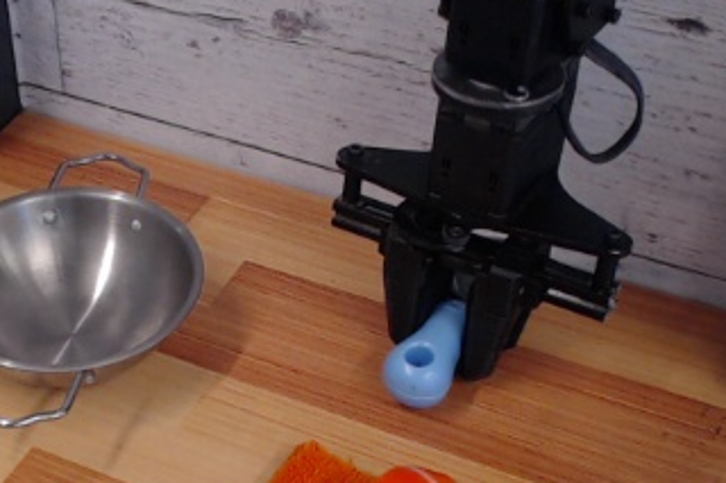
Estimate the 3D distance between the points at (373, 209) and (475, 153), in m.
0.06
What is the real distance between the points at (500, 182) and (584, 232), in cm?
3.2
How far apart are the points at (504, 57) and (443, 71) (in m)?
0.02
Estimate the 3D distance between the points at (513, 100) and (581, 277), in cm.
7.0
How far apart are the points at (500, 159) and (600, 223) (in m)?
0.04
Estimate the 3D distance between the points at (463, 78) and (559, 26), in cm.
3.2
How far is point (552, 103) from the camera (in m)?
0.41
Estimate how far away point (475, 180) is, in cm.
43.7
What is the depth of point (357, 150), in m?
0.47
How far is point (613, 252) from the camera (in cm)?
43.1
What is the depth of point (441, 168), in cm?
44.2
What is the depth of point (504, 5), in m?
0.40
